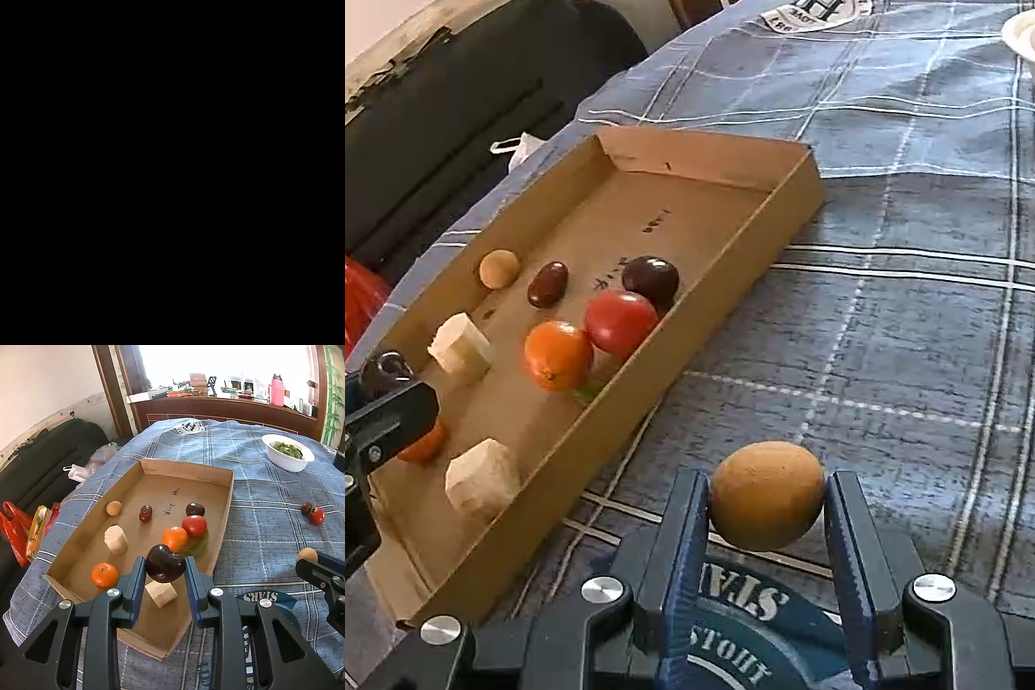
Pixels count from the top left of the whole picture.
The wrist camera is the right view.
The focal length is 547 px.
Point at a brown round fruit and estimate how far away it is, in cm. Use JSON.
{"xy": [766, 493], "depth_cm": 11.2}
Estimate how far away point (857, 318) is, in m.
0.238
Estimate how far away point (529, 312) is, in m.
0.317
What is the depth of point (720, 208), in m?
0.320
